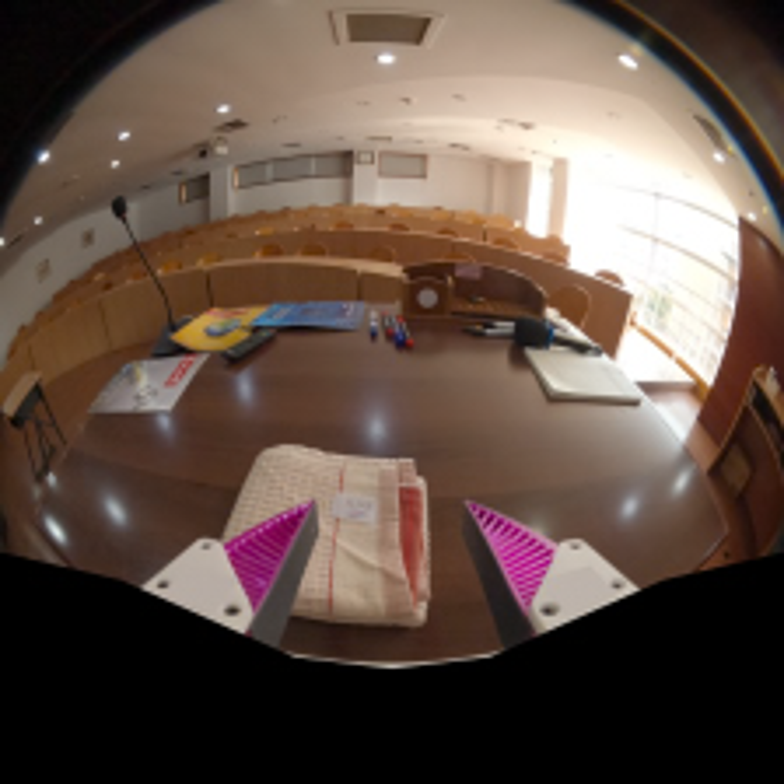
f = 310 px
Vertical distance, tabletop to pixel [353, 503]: 0.028 m
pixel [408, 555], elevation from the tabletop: 0.030 m
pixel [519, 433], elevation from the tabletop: 0.000 m
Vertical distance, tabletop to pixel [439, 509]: 0.000 m
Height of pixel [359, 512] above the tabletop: 0.027 m
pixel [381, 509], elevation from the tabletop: 0.026 m
